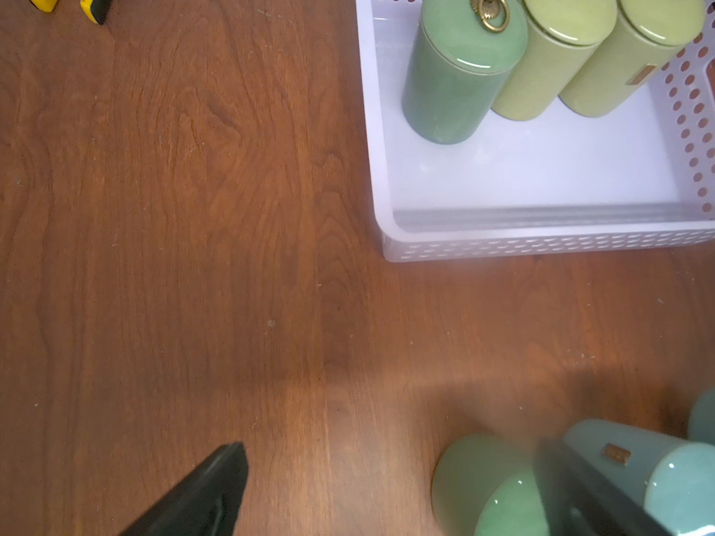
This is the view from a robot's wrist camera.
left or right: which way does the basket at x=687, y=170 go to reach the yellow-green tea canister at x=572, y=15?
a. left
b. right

a.

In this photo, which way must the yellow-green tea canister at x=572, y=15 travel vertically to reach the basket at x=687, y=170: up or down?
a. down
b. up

a.

